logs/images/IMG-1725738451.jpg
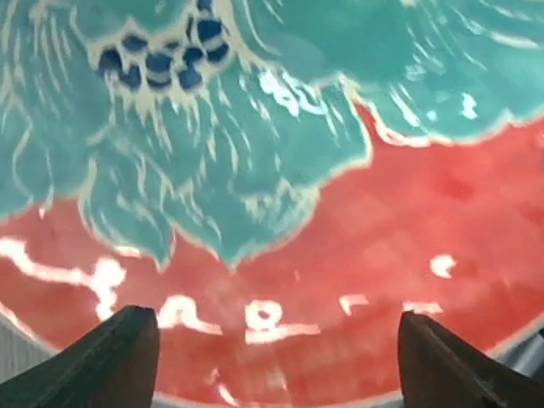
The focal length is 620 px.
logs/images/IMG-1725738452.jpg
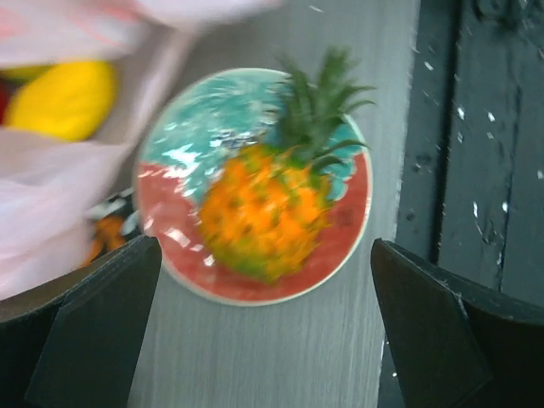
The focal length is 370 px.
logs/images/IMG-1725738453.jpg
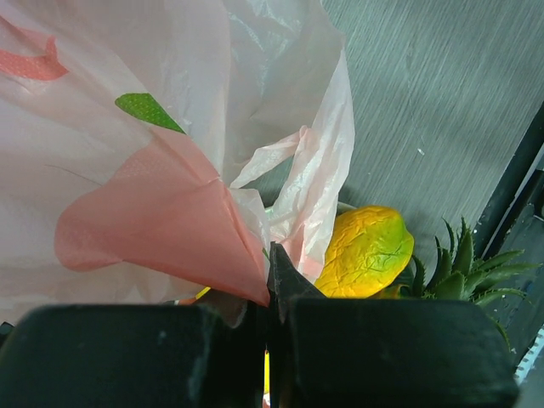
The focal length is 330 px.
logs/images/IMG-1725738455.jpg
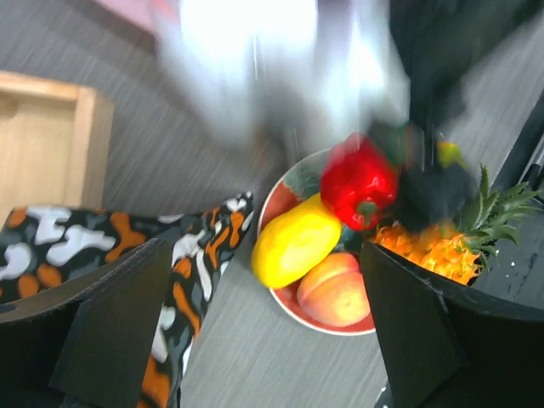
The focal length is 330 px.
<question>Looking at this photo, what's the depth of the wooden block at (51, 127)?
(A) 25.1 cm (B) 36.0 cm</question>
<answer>B</answer>
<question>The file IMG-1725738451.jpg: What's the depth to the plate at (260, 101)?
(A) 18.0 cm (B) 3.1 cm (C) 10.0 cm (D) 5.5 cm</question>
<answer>A</answer>
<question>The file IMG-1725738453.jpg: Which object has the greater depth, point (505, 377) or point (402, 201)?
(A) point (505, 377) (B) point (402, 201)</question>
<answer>B</answer>
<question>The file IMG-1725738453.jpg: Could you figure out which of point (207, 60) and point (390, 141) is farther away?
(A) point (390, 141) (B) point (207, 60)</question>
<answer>A</answer>
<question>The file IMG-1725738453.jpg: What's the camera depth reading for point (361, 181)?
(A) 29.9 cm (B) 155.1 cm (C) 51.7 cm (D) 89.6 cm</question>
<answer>A</answer>
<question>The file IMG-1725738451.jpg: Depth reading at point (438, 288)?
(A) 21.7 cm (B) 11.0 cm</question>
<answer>A</answer>
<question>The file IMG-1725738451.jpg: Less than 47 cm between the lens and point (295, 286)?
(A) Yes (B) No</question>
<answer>A</answer>
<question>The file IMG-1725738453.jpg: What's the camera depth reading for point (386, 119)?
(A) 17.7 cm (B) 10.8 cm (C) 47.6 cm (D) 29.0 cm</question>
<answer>D</answer>
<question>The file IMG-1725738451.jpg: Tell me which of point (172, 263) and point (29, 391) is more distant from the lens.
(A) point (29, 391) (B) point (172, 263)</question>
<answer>B</answer>
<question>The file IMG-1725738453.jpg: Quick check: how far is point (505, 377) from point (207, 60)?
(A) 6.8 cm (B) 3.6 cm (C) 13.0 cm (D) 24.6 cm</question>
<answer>D</answer>
